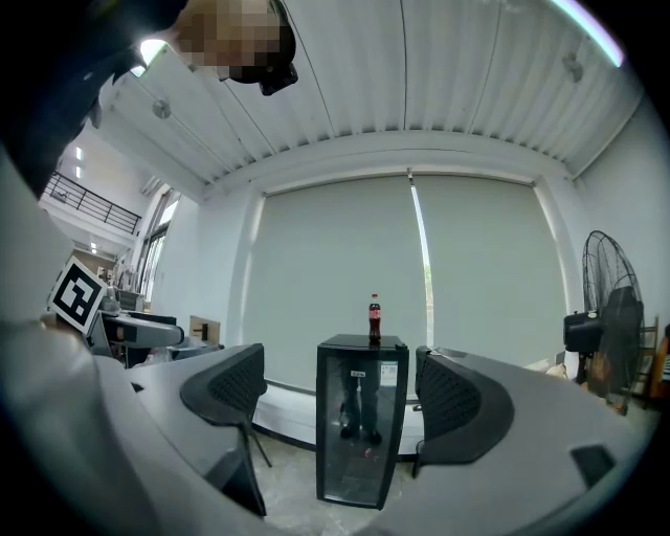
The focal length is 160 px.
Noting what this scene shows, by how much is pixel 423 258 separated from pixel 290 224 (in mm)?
1293

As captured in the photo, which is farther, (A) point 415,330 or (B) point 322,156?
(B) point 322,156

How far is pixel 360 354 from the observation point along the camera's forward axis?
57.7 centimetres

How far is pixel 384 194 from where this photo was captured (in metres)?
1.397

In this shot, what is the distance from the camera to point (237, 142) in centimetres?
130.5

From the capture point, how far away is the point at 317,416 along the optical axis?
0.563 metres

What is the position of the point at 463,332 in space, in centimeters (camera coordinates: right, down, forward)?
(96.1, 46.7, 97.0)

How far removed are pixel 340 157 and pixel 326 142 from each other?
0.250 meters

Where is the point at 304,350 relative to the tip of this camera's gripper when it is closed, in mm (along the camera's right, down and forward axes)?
(-264, 611, 1127)

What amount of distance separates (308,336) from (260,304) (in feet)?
1.913

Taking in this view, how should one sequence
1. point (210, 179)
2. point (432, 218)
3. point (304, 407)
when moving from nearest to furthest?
point (304, 407) → point (432, 218) → point (210, 179)

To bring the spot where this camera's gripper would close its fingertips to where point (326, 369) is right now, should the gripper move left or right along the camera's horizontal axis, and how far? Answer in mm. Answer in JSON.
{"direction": "left", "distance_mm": 36}

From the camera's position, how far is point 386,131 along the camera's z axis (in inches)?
49.05

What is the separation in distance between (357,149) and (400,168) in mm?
466

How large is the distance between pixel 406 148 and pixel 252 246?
1.889 metres

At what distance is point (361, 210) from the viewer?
4.627 ft

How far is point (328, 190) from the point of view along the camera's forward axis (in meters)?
1.564

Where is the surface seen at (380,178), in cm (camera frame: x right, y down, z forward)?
(44.8, -94.3, 145.1)

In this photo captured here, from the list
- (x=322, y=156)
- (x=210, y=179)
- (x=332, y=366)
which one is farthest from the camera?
(x=210, y=179)

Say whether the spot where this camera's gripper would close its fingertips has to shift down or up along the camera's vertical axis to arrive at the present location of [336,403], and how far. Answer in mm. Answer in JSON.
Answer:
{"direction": "down", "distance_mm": 504}

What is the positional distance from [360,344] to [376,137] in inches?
69.95

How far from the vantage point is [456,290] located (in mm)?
1055

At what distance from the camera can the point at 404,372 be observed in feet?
1.694

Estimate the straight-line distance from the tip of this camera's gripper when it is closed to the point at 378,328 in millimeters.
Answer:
718

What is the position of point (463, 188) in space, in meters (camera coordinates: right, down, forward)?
(1.254, -0.813, 1.218)

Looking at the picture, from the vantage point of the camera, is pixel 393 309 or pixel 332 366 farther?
pixel 393 309

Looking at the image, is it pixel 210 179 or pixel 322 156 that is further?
pixel 210 179
